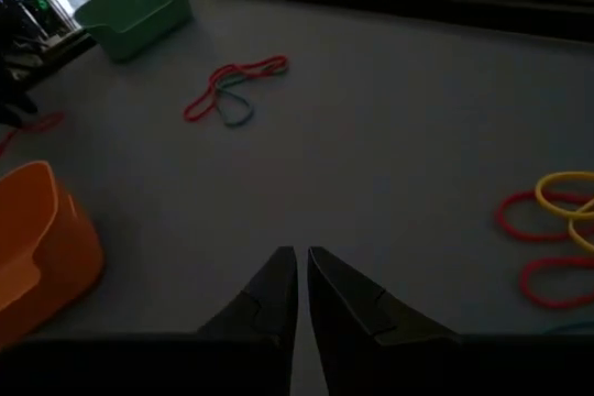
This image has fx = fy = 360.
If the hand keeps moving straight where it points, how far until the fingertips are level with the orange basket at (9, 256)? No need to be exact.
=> Around 16 centimetres forward.
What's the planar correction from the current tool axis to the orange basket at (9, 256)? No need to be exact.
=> It's 23 centimetres left and 9 centimetres down.
